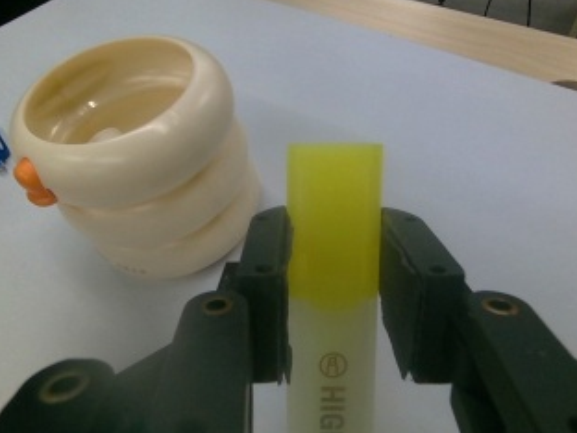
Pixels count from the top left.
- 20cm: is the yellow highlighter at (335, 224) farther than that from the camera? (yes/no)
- no
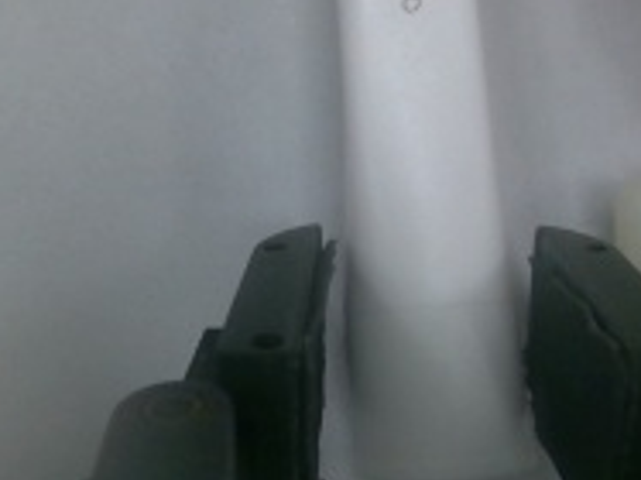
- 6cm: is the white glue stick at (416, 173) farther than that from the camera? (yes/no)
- yes
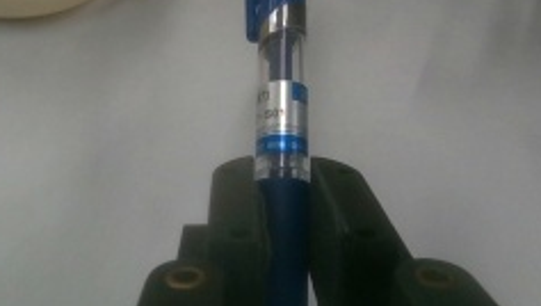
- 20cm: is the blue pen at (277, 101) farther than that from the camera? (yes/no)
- no
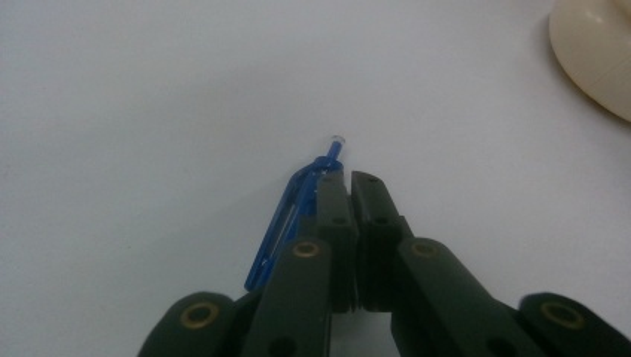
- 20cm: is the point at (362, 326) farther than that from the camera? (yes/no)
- no
